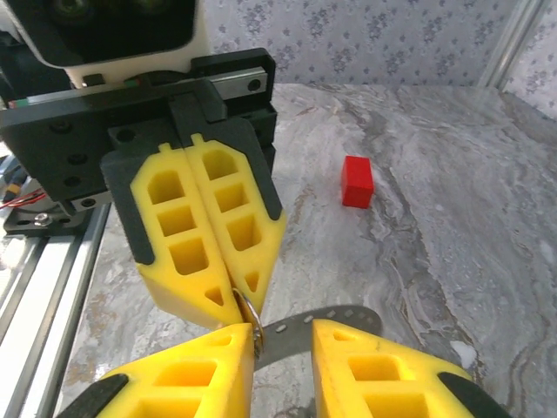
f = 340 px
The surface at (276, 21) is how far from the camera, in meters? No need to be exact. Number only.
0.59
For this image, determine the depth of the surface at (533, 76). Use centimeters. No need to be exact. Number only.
67
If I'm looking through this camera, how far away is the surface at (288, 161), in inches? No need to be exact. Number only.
17
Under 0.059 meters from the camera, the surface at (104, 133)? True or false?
False.
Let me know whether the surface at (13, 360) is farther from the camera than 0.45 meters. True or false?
False.
